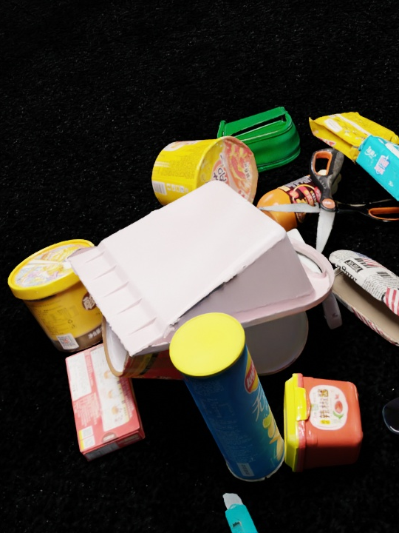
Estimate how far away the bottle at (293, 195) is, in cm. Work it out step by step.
Opposite edges: (283, 228), (340, 175)
Physical size parallel to the image plane: about 11.5 cm
Apparent size = sqrt((340 - 283)^2 + (228 - 175)^2) = 78 px
Focal length: about 680 px
Distance from the camera = focal length * physical size / apparent size = 680 * 11.5 / 78 = 100.3 cm
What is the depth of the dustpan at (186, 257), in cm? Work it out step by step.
Opposite edges: (112, 331), (299, 234)
Physical size parallel to the image plane: about 24.5 cm
Apparent size = sqrt((299 - 112)^2 + (331 - 234)^2) = 211 px
Distance from the camera = focal length * physical size / apparent size = 680 * 24.5 / 211 = 79.0 cm
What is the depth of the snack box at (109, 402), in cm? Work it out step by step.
Opposite edges: (87, 349), (114, 451)
Physical size parallel to the image plane: about 13.2 cm
Apparent size = sqrt((114 - 87)^2 + (451 - 349)^2) = 106 px
Distance from the camera = focal length * physical size / apparent size = 680 * 13.2 / 106 = 84.7 cm
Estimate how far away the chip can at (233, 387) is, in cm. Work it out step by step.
Opposite edges: (192, 318), (273, 473)
Physical size parallel to the image plane: about 17.8 cm
Apparent size = sqrt((273 - 192)^2 + (473 - 318)^2) = 175 px
Distance from the camera = focal length * physical size / apparent size = 680 * 17.8 / 175 = 69.2 cm
